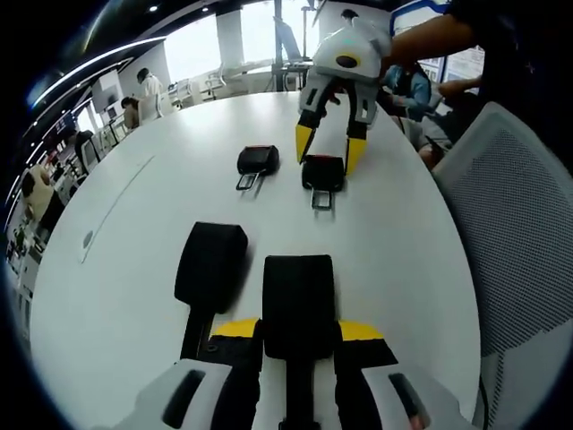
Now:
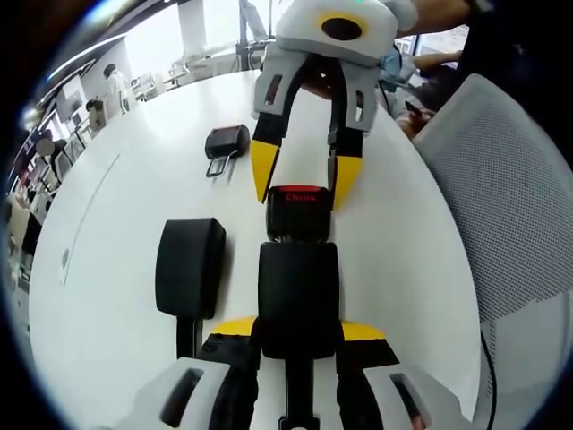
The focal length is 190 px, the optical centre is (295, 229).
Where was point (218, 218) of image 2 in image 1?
[243, 226]
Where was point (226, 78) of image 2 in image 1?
[259, 97]
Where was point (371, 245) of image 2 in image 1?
[379, 266]
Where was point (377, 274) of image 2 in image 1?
[381, 293]
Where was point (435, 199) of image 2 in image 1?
[447, 228]
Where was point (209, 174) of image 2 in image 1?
[238, 187]
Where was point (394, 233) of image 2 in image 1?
[402, 257]
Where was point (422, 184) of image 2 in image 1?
[435, 213]
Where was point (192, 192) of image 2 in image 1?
[220, 200]
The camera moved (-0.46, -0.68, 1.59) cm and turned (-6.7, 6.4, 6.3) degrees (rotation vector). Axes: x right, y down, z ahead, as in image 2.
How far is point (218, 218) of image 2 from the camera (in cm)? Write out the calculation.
Match in image 1: (243, 226)
Lens distortion: small
Without the rotation = (243, 226) rotated by (6.7, -6.4, -6.3) degrees = (218, 210)
Shift in y = 210 - 218 = -8 px, too small to triangulate
Depth ≈ 16.7 cm
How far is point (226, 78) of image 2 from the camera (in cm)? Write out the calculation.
Match in image 1: (259, 97)
Lens distortion: too large to triangulate
Depth ≈ 43.7 cm
